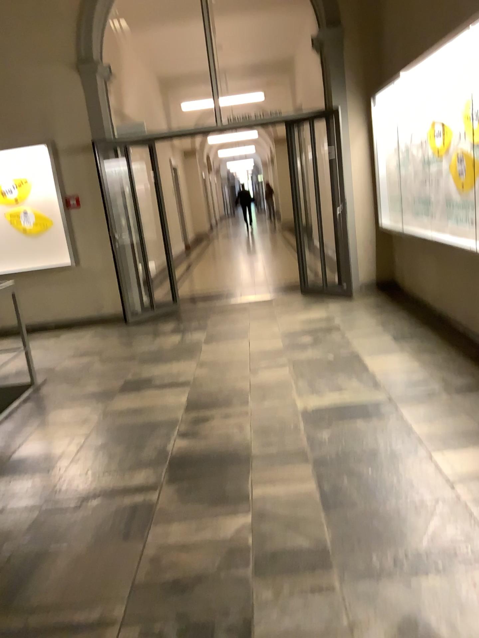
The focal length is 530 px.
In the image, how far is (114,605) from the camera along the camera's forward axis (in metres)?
1.91

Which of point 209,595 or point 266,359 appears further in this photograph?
point 266,359

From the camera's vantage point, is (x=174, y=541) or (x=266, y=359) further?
(x=266, y=359)

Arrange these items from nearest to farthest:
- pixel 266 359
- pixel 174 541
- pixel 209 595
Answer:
pixel 209 595
pixel 174 541
pixel 266 359

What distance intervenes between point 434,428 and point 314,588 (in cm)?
138

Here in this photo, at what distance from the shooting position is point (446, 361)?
155 inches

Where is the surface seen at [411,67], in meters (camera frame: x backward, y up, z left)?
(-4.43, 2.08, -1.42)

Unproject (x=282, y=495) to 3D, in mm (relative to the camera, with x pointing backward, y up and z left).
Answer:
(-2459, -824, -191)

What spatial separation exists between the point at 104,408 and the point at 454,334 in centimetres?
285

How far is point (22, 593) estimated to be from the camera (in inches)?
80.4

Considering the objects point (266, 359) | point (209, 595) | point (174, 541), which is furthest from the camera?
point (266, 359)

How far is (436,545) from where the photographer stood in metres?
2.01

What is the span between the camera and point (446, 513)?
2.19 meters

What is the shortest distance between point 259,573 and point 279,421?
133 cm

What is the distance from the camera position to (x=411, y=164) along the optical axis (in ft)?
15.7

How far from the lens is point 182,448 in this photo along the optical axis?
3049 mm

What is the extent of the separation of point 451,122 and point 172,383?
9.49ft

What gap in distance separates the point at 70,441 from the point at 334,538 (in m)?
1.90

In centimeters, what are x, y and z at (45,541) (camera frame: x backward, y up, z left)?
(-235, -98, 86)

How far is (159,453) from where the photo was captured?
9.94 ft

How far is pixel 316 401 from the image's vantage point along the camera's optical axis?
3.48 m

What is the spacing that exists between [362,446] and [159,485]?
3.51 feet
